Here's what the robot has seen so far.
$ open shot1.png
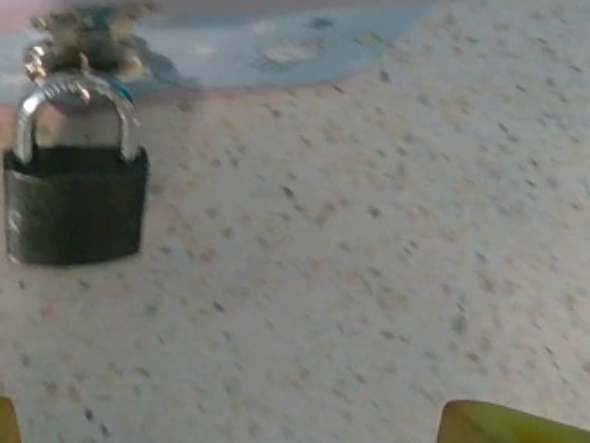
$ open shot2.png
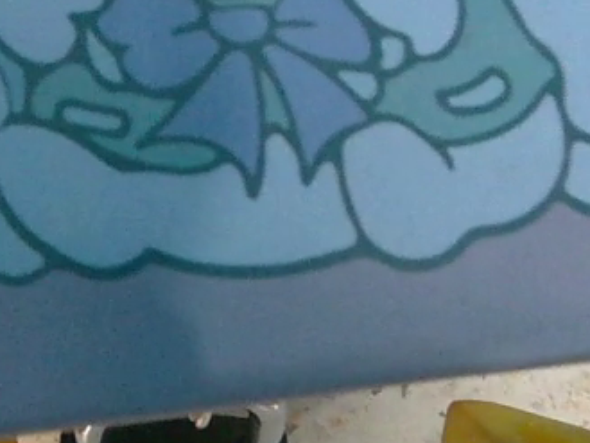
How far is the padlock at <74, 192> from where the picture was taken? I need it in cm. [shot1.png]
14.7
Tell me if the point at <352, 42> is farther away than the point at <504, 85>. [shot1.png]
nope
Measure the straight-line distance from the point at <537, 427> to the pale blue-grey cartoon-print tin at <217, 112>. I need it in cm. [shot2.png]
5.8
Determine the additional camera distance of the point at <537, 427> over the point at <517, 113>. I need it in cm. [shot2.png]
2.9
